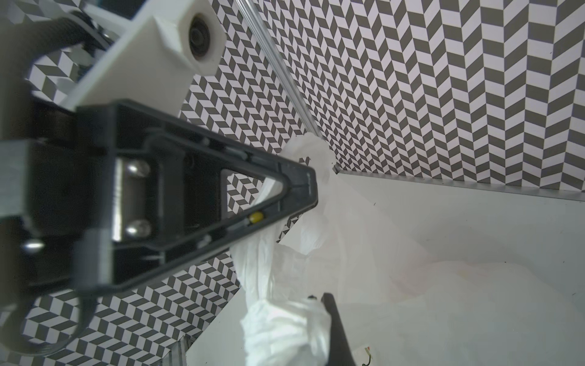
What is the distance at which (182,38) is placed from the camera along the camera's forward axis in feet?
0.33

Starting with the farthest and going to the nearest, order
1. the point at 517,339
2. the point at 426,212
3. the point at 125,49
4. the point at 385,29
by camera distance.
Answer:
the point at 426,212
the point at 385,29
the point at 517,339
the point at 125,49

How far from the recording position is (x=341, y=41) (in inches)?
17.24

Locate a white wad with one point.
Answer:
(285, 329)

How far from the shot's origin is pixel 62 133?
0.255ft

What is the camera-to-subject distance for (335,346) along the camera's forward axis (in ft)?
0.21

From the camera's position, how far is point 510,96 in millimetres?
313

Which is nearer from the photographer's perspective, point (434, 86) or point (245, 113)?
point (434, 86)

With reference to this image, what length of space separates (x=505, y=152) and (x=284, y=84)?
0.55m

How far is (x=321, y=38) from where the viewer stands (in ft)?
1.52

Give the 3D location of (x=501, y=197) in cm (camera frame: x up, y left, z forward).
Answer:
(-1.6, -37.4, 39.0)

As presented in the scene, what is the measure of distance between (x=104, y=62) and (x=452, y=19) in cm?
41.2

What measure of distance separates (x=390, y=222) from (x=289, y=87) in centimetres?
46.8

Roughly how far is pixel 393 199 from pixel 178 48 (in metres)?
0.52

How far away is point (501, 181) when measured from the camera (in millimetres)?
402

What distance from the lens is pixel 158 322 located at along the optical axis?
1.777ft

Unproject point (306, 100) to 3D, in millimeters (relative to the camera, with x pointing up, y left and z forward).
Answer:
(260, -5, 652)

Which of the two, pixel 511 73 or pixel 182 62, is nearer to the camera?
pixel 182 62
